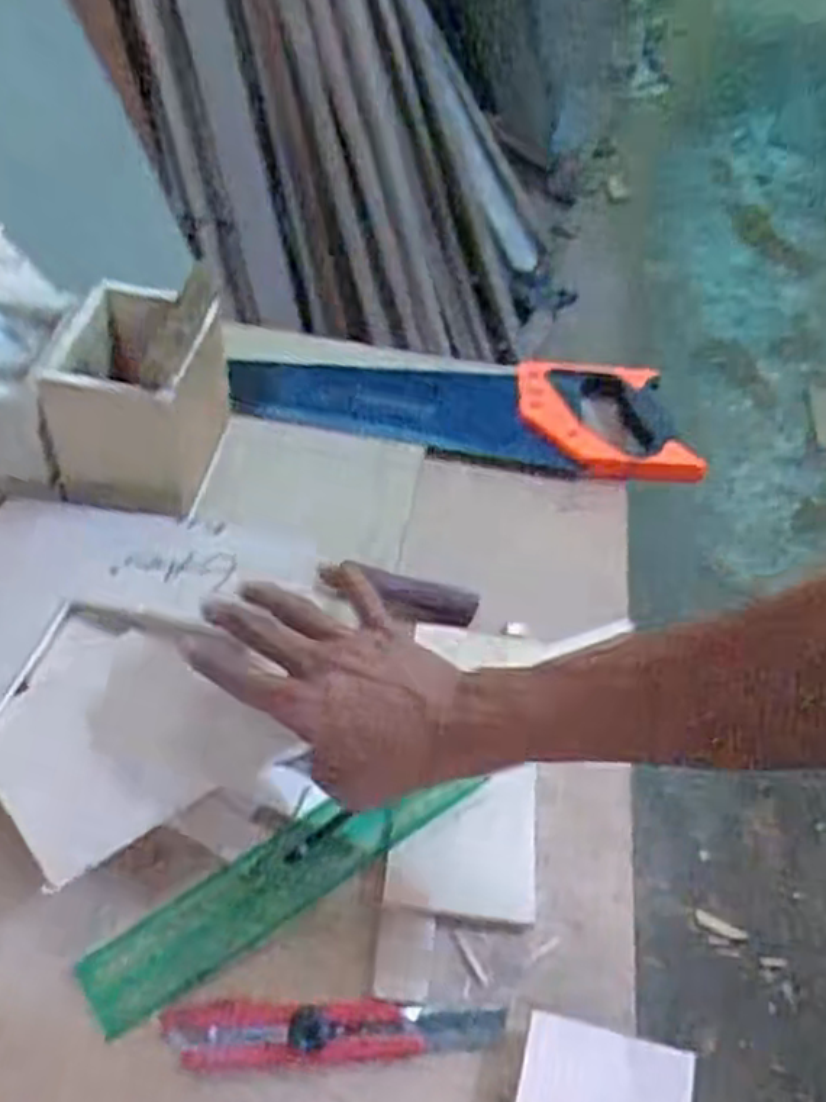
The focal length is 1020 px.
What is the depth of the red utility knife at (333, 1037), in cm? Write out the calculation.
Opposite edges: (165, 1037), (506, 1024)
True size parallel to the image plane ≈ 18.0 cm
Size in pixels = √((506 - 165)² + (1037 - 1024)²) = 341 px
Depth = focal length × true size / size in pixels = 1020 × 18.0 / 341 = 53.8 cm
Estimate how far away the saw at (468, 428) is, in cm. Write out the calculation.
Opposite edges: (231, 398), (669, 428)
True size parallel to the image plane ≈ 36.0 cm
Size in pixels = √((669 - 231)² + (428 - 398)²) = 439 px
Depth = focal length × true size / size in pixels = 1020 × 36.0 / 439 = 83.6 cm
